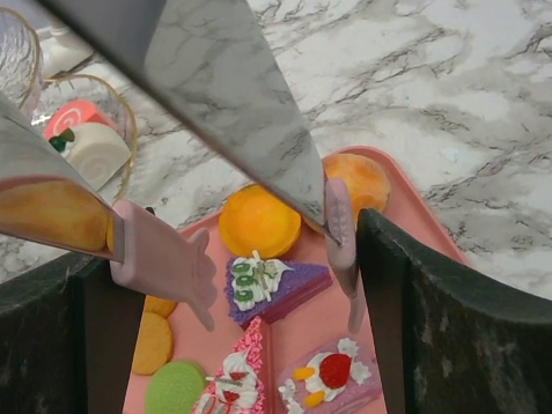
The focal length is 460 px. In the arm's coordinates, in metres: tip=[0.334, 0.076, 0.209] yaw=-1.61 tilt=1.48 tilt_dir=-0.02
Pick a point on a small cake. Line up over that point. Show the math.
Small cake: at (269, 288)
Where the gripper would land: (341, 348)
Offset right in the picture ≈ -0.039 m
Offset up in the picture ≈ 0.032 m
Picture right, in the arm's axes = (cos(yaw), sin(yaw)) = (cos(-1.61), sin(-1.61)) = (-0.039, -0.999)
Picture up, in the arm's axes = (-sin(yaw), cos(yaw)) = (0.999, -0.039)
Move = offset right × picture right + offset up × picture up = -0.039 × (-0.039, -0.999) + 0.032 × (0.999, -0.039) = (0.033, 0.038) m
Target = tip + move = (0.334, 0.076) + (0.033, 0.038) = (0.367, 0.114) m
Distance to move = √(0.033² + 0.038²) = 0.050 m
Lined up before the move (within 0.02 m)? 0.050 ≥ 0.02, so no
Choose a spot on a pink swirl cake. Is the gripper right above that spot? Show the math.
Pink swirl cake: at (235, 404)
Where the gripper would land: (341, 348)
Offset right in the picture ≈ -0.061 m
Offset up in the picture ≈ -0.035 m
Picture right, in the arm's axes = (cos(yaw), sin(yaw)) = (cos(-1.61), sin(-1.61)) = (-0.039, -0.999)
Picture up, in the arm's axes = (-sin(yaw), cos(yaw)) = (0.999, -0.039)
Move = offset right × picture right + offset up × picture up = -0.061 × (-0.039, -0.999) + (-0.035) × (0.999, -0.039) = (-0.033, 0.062) m
Target = tip + move = (0.334, 0.076) + (-0.033, 0.062) = (0.301, 0.138) m
Distance to move = √((-0.033)² + 0.062²) = 0.070 m
Lined up (within 0.02 m)? 0.070 ≥ 0.02, so no
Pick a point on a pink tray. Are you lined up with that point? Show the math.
Pink tray: at (317, 320)
Where the gripper would land: (341, 348)
Offset right in the picture ≈ -0.015 m
Offset up in the picture ≈ 0.018 m
Picture right, in the arm's axes = (cos(yaw), sin(yaw)) = (cos(-1.61), sin(-1.61)) = (-0.039, -0.999)
Picture up, in the arm's axes = (-sin(yaw), cos(yaw)) = (0.999, -0.039)
Move = offset right × picture right + offset up × picture up = -0.015 × (-0.039, -0.999) + 0.018 × (0.999, -0.039) = (0.019, 0.014) m
Target = tip + move = (0.334, 0.076) + (0.019, 0.014) = (0.353, 0.090) m
Distance to move = √(0.019² + 0.014²) = 0.024 m
Lined up (within 0.02 m)? 0.024 ≥ 0.02, so no
